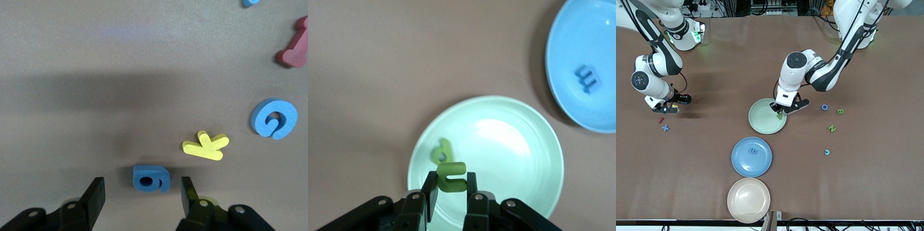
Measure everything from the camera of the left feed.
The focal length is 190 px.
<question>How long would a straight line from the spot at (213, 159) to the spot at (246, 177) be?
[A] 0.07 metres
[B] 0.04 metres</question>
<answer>[B] 0.04 metres</answer>
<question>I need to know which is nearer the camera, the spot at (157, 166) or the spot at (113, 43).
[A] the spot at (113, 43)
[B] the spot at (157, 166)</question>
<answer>[A] the spot at (113, 43)</answer>
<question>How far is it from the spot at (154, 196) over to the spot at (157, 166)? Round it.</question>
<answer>0.03 metres</answer>
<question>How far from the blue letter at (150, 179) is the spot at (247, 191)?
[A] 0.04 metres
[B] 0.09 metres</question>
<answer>[B] 0.09 metres</answer>
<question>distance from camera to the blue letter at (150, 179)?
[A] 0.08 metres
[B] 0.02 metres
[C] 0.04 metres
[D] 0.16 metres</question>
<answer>[D] 0.16 metres</answer>
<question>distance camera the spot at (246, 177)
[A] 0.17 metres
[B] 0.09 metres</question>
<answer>[A] 0.17 metres</answer>
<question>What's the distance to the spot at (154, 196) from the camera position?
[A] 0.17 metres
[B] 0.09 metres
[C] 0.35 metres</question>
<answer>[A] 0.17 metres</answer>
